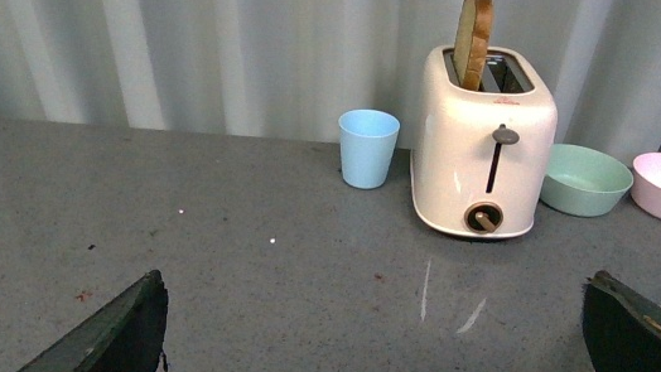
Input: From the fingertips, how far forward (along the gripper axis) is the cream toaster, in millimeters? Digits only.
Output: 367
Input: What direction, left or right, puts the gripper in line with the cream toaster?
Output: right
